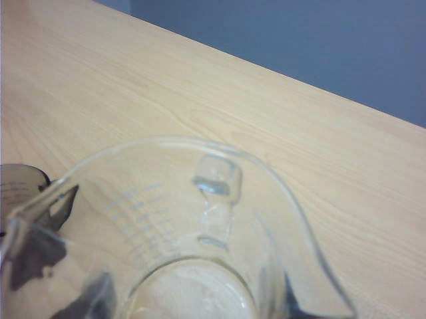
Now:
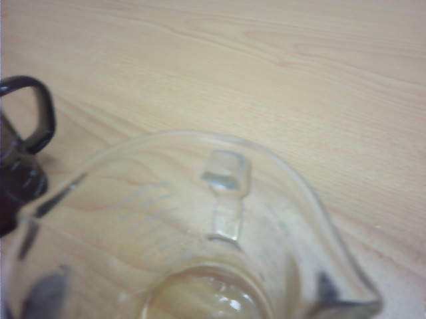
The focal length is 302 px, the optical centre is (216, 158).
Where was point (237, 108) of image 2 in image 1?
[211, 208]
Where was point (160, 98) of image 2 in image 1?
[158, 186]
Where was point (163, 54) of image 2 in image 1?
[167, 143]
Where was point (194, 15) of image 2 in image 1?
[197, 105]
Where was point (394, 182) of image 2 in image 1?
[300, 294]
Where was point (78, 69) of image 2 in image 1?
[100, 145]
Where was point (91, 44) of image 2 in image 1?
[112, 119]
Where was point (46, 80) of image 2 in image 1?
[74, 151]
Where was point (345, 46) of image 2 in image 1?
[303, 164]
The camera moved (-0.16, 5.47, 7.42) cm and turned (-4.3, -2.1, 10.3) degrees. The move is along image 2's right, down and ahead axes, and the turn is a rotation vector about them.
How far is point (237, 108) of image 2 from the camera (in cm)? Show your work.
Same point in image 1: (211, 208)
Lens distortion: small
Without the rotation = (211, 208) rotated by (4.3, 2.1, -10.3) degrees = (229, 184)
Shift in y = 184 - 108 = 76 px
Pixels from centre = 184 - 158 = 26 px
Depth = (focal length * move down - pixels from centre * move ahead) / shift = (302 * 5.47 - 26 * 7.42) / 76 = (1651.94 - 192.92) / 76 = 1459.02 / 76 = 19.2 cm
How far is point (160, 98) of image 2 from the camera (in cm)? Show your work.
Same point in image 1: (158, 186)
Lens distortion: small
Without the rotation = (158, 186) rotated by (4.3, 2.1, -10.3) degrees = (173, 172)
Shift in y = 172 - 98 = 74 px
Pixels from centre = 172 - 158 = 14 px
Depth = (focal length * move down - pixels from centre * move ahead) / shift = (302 * 5.47 - 14 * 7.42) / 74 = (1651.94 - 103.88) / 74 = 1548.06 / 74 = 20.9 cm
